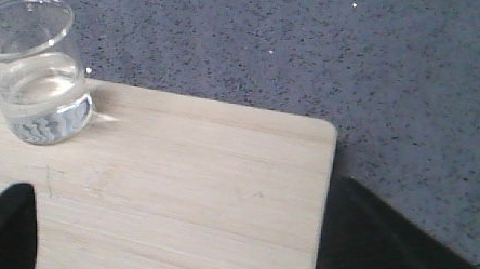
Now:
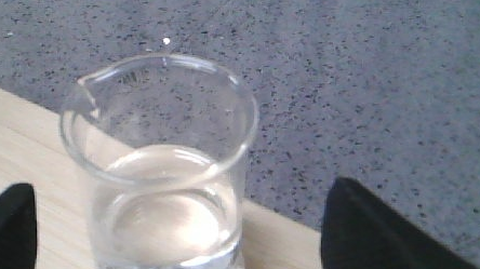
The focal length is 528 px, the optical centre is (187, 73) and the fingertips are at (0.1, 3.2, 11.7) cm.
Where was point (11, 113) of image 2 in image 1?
out of view
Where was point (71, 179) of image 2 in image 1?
out of view
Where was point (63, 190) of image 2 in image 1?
out of view
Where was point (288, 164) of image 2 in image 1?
[131, 62]
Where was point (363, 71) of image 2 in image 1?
out of view
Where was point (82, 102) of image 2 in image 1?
out of view
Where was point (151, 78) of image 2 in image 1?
[19, 13]
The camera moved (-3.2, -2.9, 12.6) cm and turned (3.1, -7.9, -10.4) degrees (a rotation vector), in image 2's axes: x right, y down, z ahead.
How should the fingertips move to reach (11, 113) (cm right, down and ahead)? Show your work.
Match in image 1: out of view, so can't triangulate
Depth ≈ 22.4 cm
Right of the camera = (x - centre x) · depth / focal length = (11 - 187) · 22.4 / 528 = -7.5 cm
Down from the camera = (y - centre y) · depth / focal length = (113 - 73) · 22.4 / 528 = 1.7 cm
From the fingertips = (right, down, depth) - fingertips = (-7.5, 1.7, 22.4) - (0.1, 3.2, 11.7) = (-7.6, -1.5, 10.7) cm
Would the fingertips close on that exact spot? no
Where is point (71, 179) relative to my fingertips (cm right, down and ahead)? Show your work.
Match in image 1: out of view, so can't triangulate
Depth ≈ 19.4 cm
Right of the camera = (x - centre x) · depth / focal length = (71 - 187) · 19.4 / 528 = -4.3 cm
Down from the camera = (y - centre y) · depth / focal length = (179 - 73) · 19.4 / 528 = 3.9 cm
From the fingertips = (right, down, depth) - fingertips = (-4.3, 3.9, 19.4) - (0.1, 3.2, 11.7) = (-4.4, 0.7, 7.7) cm
Would the fingertips close on that exact spot? no
